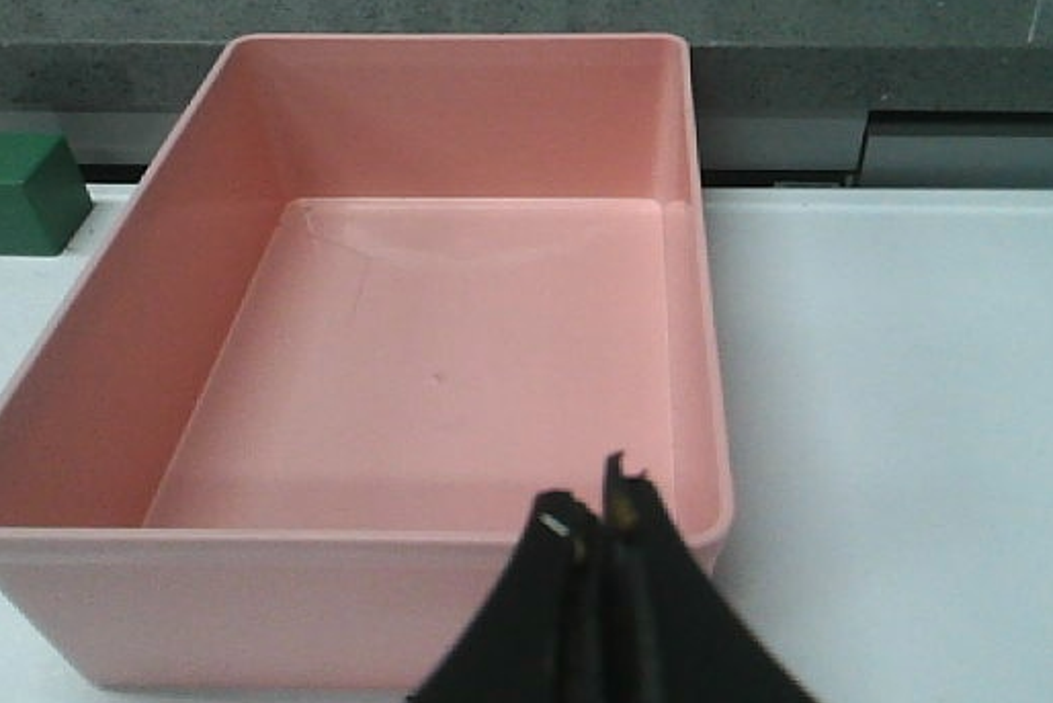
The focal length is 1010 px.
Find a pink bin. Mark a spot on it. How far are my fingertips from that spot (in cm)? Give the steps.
Where the fingertips would meet: at (605, 564), depth ≈ 11.7 cm
Pink bin: at (343, 538), depth ≈ 29.2 cm
Ahead = object depth − fingertip depth = 29.2 − 11.7 = 17.5 cm
Right of the fingertips ≈ -7.1 cm
Down from the fingertips ≈ 4.0 cm
Straight-line distance = √(ahead² + right² + down²) = √(17.5² + (-7.1)² + 4.0²) = 19.3 cm
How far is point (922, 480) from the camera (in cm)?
43.1
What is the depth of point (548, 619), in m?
0.084
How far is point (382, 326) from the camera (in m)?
0.503
